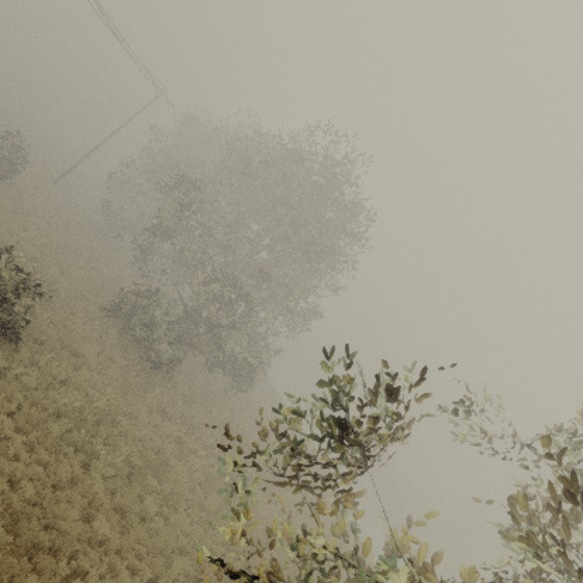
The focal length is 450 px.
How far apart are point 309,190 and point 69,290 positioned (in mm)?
12823

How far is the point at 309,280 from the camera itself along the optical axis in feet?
85.4

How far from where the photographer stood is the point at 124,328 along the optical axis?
883 inches

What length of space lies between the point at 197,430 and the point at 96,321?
23.6 feet

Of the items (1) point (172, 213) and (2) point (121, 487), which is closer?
(2) point (121, 487)

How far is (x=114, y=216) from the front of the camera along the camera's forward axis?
33.8 m

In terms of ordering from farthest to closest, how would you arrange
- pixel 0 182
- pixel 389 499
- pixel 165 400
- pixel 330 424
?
pixel 389 499 > pixel 0 182 > pixel 165 400 > pixel 330 424

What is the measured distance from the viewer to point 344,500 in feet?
18.9

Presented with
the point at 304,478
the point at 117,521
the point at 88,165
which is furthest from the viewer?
the point at 88,165

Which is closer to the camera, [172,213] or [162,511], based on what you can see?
[162,511]

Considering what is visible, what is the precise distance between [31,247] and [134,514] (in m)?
14.9

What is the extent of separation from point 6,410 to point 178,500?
639 cm

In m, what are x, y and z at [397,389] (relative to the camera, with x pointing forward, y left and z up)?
(4.47, -1.00, -0.96)

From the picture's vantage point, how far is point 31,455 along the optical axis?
1101cm

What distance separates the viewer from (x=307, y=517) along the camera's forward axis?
23969mm

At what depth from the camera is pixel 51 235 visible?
81.2 ft

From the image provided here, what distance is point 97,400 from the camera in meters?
14.8

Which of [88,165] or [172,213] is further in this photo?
[88,165]

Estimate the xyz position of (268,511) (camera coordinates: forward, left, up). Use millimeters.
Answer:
(19905, 1120, -10081)
